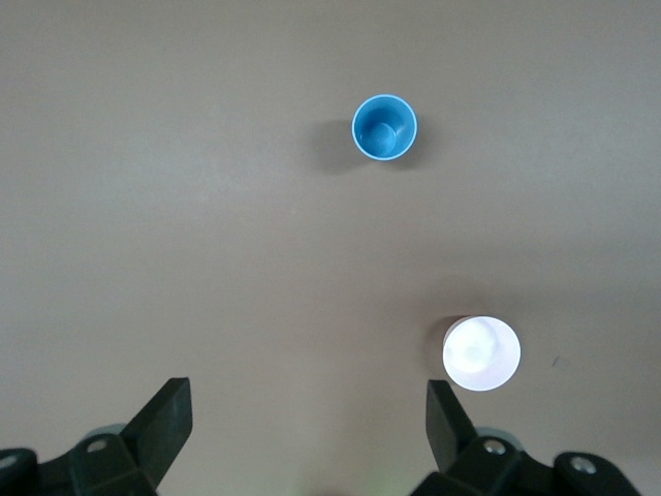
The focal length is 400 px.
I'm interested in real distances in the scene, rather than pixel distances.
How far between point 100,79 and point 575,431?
3.100 feet

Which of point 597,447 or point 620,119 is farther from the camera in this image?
point 597,447

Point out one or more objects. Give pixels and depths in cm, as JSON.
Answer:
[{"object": "pink bowl", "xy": [482, 353], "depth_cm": 63.3}]

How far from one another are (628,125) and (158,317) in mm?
791

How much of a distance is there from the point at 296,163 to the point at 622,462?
72.9cm

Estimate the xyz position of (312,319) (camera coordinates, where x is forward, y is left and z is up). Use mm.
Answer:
(644, 34, -108)

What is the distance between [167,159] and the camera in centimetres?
61.8

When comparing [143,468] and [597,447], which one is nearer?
[143,468]

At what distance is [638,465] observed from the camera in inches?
26.21

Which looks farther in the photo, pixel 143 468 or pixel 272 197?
pixel 272 197

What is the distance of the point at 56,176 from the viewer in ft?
2.045

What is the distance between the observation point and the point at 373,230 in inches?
24.65

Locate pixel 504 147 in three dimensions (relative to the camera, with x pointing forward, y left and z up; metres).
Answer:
(0.607, -0.260, 0.160)

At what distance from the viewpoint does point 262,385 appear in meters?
0.660

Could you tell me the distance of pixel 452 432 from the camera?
11.5 cm

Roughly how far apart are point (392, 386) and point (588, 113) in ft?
1.708

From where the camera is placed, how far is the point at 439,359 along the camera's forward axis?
25.53 inches

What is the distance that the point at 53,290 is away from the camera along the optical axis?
25.44 inches
